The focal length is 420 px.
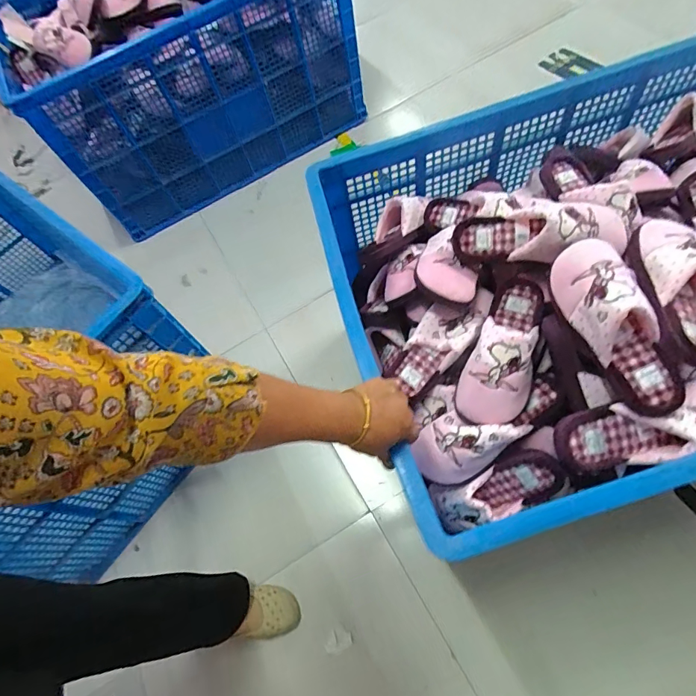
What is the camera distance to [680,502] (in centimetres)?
87.8

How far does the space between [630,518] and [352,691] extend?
2.256 feet

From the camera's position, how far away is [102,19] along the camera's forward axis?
1.04 meters

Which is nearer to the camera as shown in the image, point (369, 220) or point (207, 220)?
point (369, 220)

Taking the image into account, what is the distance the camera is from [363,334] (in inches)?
31.68

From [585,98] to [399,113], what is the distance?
102.9 cm

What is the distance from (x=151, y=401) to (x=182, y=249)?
1158 mm

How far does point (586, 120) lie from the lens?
2.671 feet

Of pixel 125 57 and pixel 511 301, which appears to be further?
pixel 125 57

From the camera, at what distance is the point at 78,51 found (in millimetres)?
1017

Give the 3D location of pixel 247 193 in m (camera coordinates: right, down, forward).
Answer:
(-0.363, -0.561, 1.509)

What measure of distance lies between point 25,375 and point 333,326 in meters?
1.01

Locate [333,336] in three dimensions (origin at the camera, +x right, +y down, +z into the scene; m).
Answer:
(-0.042, -0.034, 1.212)

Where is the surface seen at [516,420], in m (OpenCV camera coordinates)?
(0.245, 0.106, 0.608)

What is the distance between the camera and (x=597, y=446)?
1.809ft

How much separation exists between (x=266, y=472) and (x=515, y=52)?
5.752 ft

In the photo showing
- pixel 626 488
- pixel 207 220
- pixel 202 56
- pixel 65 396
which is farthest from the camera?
pixel 207 220

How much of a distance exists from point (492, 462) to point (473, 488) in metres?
0.05

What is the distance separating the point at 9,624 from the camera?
20.14 inches

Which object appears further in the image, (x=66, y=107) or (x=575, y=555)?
(x=66, y=107)

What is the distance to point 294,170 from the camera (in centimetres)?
153.4

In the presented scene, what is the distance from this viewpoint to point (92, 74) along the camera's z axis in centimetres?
101.3

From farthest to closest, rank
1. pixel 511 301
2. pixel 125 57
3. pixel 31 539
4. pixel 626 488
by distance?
pixel 125 57, pixel 31 539, pixel 511 301, pixel 626 488
